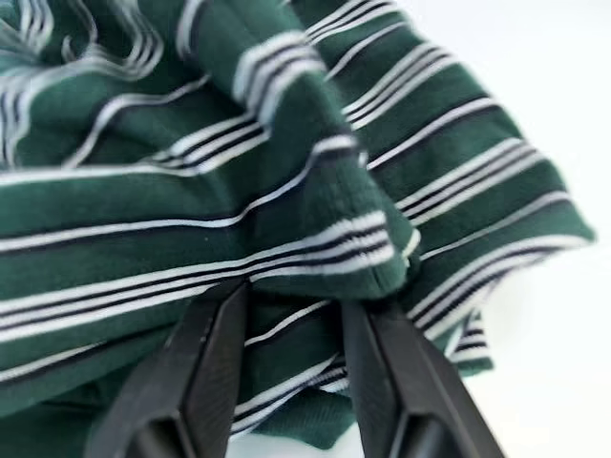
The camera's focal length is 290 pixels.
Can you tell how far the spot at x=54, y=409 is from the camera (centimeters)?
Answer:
8.2 cm.
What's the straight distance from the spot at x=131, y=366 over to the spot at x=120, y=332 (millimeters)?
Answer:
10 mm.
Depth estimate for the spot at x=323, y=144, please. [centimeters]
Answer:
7.0 cm.
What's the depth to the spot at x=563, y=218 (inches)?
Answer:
2.8 in.
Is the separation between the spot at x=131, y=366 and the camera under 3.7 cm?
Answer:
No.
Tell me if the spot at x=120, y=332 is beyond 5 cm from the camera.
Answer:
Yes.
